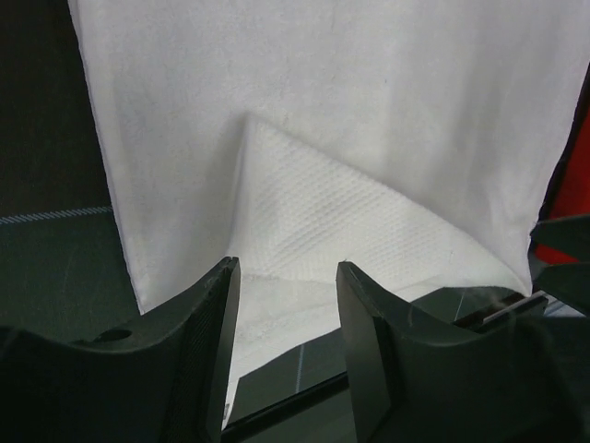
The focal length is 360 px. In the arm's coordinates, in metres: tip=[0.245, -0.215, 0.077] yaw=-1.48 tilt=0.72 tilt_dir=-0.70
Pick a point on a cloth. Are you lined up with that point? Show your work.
Cloth: at (402, 161)
Going straight down, the gripper lands at: (240, 230)
Gap right in the image ~ 0.119 m
Gap up in the image ~ 0.021 m
Image right, in the arm's axes = (cos(yaw), sin(yaw)) = (cos(-1.48), sin(-1.48)) = (0.091, -0.996)
Image up, in the arm's axes = (-sin(yaw), cos(yaw)) = (0.996, 0.091)
Move = gap right * image right + gap up * image up = 0.119 * (0.091, -0.996) + 0.021 * (0.996, 0.091) = (0.032, -0.117) m
New position = tip + move = (0.245, -0.215) + (0.032, -0.117) = (0.277, -0.332) m
Distance to move = sqrt(0.032**2 + (-0.117)**2) = 0.121 m
Lined up (within 0.02 m)? 0.121 >= 0.02, so no
